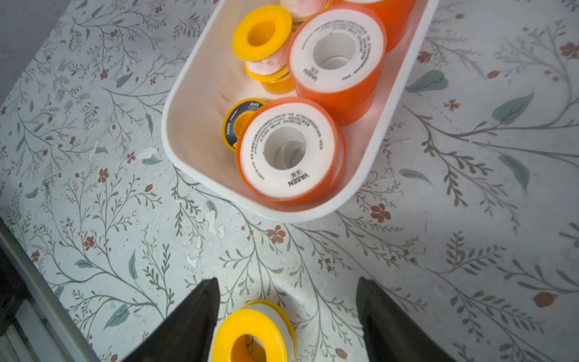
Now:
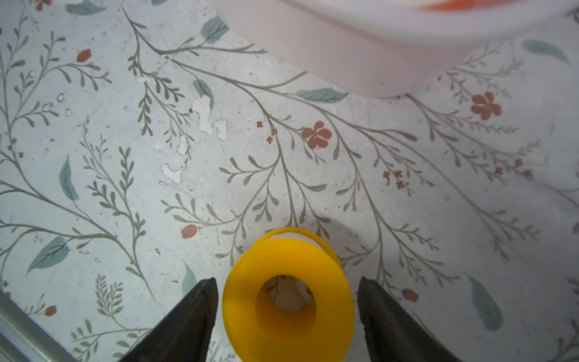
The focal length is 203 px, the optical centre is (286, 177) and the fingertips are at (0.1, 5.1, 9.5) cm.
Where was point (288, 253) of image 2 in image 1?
[248, 320]
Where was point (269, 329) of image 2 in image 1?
out of view
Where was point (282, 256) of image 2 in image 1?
[244, 322]
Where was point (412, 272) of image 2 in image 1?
[341, 335]
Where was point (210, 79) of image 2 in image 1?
[216, 200]
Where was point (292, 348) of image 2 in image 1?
out of view
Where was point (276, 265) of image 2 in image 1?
[243, 327]
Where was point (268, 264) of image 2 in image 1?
[238, 326]
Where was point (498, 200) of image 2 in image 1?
[395, 280]
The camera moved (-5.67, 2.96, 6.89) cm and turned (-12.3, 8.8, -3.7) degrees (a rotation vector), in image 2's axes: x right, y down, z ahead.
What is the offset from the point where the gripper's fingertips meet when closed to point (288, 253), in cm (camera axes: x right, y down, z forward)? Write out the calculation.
Same point in image 1: (248, 320)
Lens distortion: small
With the camera's turn undone = (248, 320) rotated by (12.3, -8.8, 3.7) degrees = (214, 264)
Shift in x = 214 - 288 = -74 px
Pixels from centre = 214 - 286 = -72 px
Depth = (focal length * move right - pixels from centre * move ahead) / shift = (203 * (-5.67) - (-72) * 6.89) / (-74) = (-1151.01 - (-496.08)) / (-74) = -654.93 / (-74) = 8.9 cm
Right of the camera ≈ 0.1 cm
Down from the camera ≈ 3.1 cm
From the fingertips = (right, down, depth) - fingertips = (0.1, 3.1, 8.9) - (0.1, 5.1, 9.5) = (0.0, -2.0, -0.6) cm
Would the fingertips close on that exact spot? no
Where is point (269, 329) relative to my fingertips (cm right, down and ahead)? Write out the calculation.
Same point in image 1: out of view, so can't triangulate
Estimated depth ≈ 9.1 cm
Right of the camera ≈ -0.8 cm
Down from the camera ≈ 6.4 cm
From the fingertips = (right, down, depth) - fingertips = (-0.8, 6.4, 9.1) - (0.1, 5.1, 9.5) = (-0.9, 1.3, -0.4) cm
Would the fingertips close on that exact spot? maybe
